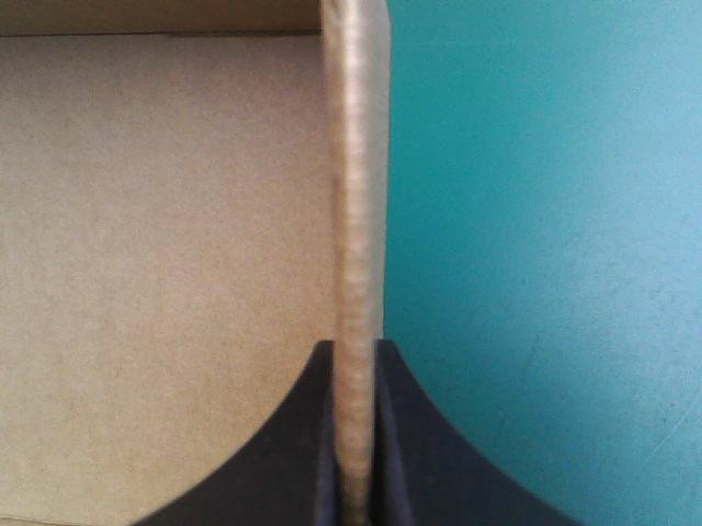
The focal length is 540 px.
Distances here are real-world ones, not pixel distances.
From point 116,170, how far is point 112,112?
0.020m

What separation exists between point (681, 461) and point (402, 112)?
0.316m

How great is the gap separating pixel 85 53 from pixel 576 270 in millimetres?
303

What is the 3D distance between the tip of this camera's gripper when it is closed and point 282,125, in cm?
9.8

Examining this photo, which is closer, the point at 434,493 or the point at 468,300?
the point at 434,493

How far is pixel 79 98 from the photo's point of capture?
0.194 metres

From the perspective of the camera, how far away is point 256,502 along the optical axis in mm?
63

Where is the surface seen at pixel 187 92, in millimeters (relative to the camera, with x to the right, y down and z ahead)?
(-56, -50, 189)

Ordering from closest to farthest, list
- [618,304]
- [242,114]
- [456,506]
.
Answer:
[456,506] → [242,114] → [618,304]

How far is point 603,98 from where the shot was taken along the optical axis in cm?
38.5

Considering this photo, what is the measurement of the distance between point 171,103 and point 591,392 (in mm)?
285

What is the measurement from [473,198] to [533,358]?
124 mm

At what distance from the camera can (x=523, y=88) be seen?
0.418m

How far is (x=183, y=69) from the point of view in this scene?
0.188 metres

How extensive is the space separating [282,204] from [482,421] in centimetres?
23.4

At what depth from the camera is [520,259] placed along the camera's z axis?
375 mm

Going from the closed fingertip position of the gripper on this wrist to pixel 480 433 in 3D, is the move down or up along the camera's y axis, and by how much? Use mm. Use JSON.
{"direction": "down", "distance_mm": 93}

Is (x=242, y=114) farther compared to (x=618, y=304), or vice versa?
(x=618, y=304)

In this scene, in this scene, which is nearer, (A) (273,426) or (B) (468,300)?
(A) (273,426)

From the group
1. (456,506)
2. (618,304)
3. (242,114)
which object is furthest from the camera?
(618,304)

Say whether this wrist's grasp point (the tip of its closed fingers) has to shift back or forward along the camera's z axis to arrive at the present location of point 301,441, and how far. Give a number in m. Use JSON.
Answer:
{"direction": "back", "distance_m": 0.044}

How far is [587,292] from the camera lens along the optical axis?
34.7cm

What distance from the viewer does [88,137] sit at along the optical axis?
19.6 cm

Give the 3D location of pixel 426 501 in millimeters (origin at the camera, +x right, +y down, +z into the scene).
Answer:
(9, 31, 64)

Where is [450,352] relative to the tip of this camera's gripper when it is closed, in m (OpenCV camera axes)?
(0.068, 0.048, 0.253)

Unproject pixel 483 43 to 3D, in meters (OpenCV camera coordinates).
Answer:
(0.110, -0.160, 0.450)

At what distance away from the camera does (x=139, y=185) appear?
0.195m
